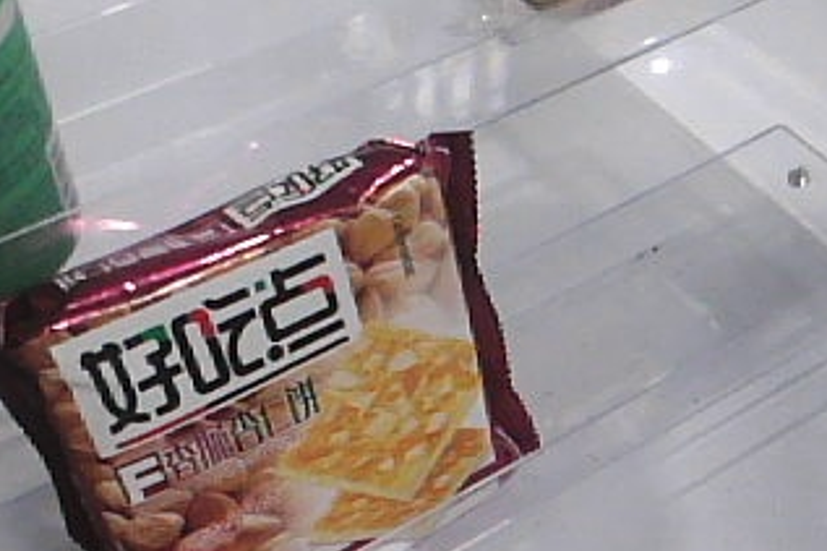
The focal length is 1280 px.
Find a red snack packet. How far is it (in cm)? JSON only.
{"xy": [259, 387], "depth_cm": 35.0}
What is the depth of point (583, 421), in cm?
46.1
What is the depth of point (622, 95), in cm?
57.4
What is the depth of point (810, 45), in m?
0.59
